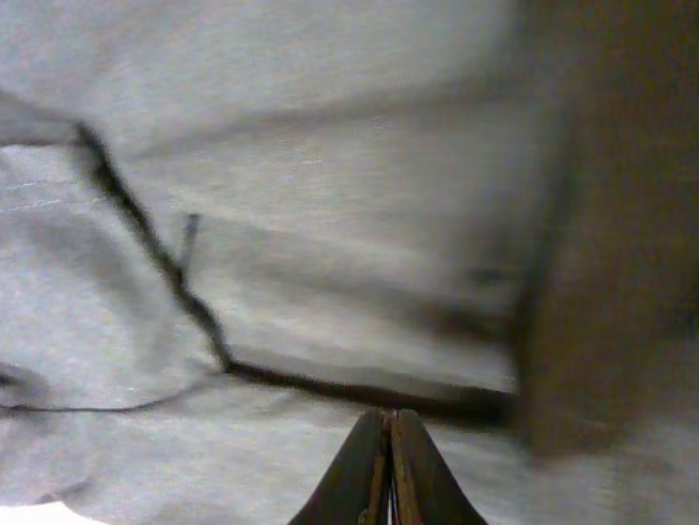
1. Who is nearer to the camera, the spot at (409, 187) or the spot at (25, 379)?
spot at (409, 187)
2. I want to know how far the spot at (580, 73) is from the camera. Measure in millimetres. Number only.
88
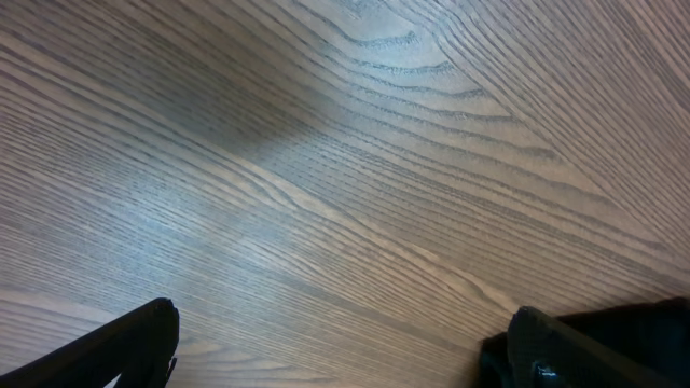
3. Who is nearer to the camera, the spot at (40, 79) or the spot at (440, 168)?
spot at (40, 79)
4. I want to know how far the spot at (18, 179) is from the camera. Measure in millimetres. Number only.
207
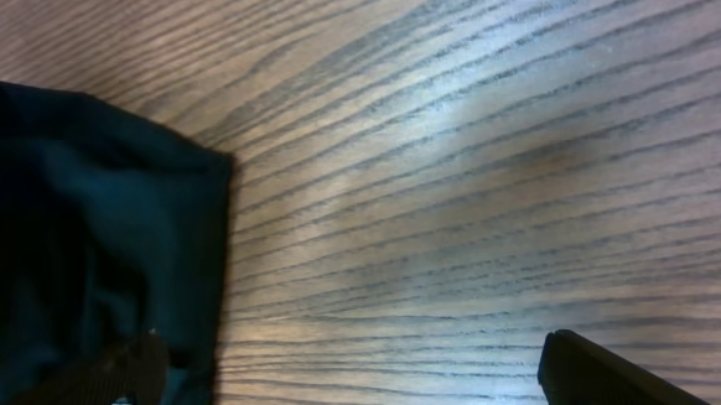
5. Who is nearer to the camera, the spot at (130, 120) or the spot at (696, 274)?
spot at (696, 274)
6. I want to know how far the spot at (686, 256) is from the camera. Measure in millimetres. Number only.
137
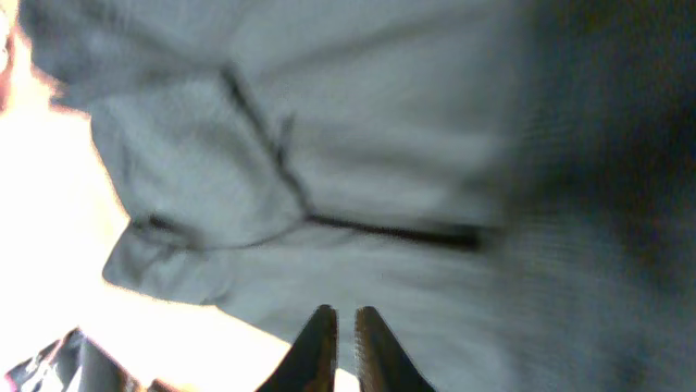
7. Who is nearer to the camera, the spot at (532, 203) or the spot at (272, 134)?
spot at (532, 203)
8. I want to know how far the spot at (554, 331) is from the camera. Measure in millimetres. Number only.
131
